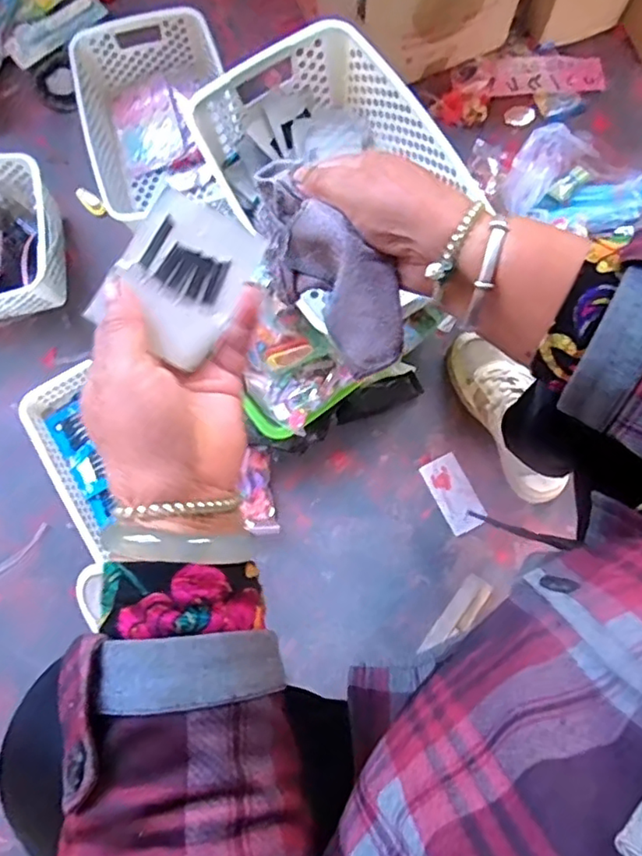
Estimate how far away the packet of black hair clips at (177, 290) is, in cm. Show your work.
Edges: (234, 218), (153, 351)
Real span: about 8.3 cm
Span in pixels = sqrt((234 - 153)^2 + (351 - 218)^2) = 156 px
Focal length: about 590 px
Depth = focal length * real span / span in pixels = 590 * 8.3 / 156 = 31.4 cm
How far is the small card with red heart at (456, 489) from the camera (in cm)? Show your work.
Edges: (434, 460), (473, 530)
Real span: about 10.8 cm
Span in pixels = sqrt((473 - 434)^2 + (530 - 460)^2) = 80 px
Depth = focal length * real span / span in pixels = 590 * 10.8 / 80 = 79.7 cm
